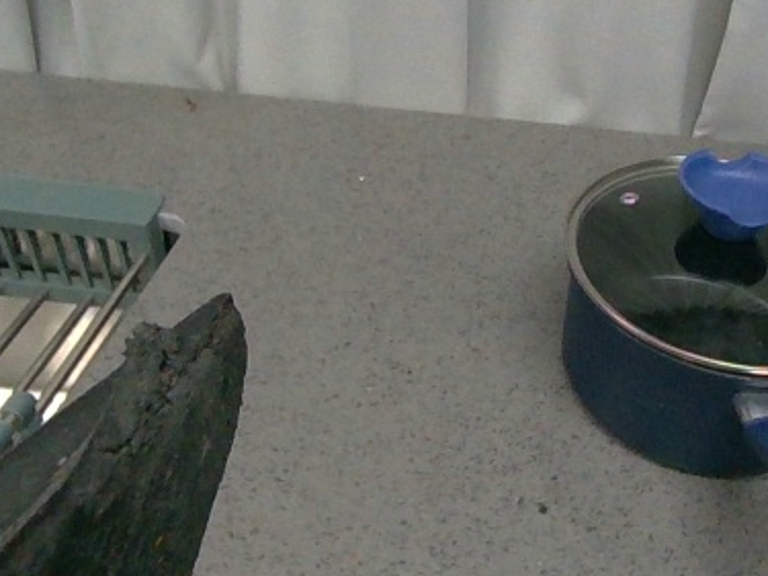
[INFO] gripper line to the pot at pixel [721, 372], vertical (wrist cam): 7.7 inches down.
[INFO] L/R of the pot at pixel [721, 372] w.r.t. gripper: Right.
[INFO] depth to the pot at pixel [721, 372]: 14.6 inches.
